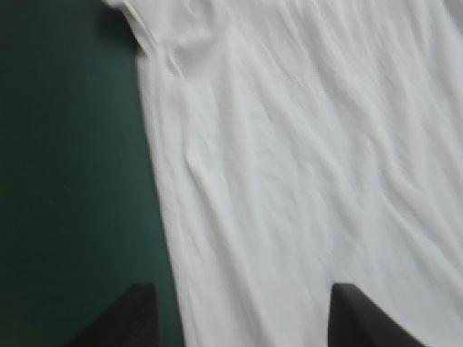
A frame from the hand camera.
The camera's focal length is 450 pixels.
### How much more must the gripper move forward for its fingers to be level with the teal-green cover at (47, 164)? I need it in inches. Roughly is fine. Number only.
7

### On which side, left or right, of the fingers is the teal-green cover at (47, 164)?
left

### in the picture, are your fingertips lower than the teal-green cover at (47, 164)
yes

